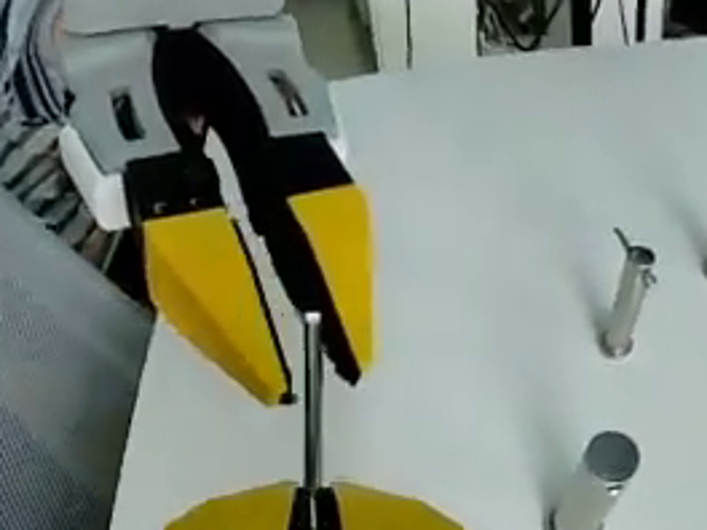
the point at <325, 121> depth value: 158mm
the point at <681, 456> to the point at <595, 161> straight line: 234mm
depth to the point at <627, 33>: 1796mm
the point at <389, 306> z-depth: 312mm
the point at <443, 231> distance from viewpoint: 352mm
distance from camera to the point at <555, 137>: 415mm
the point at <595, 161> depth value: 385mm
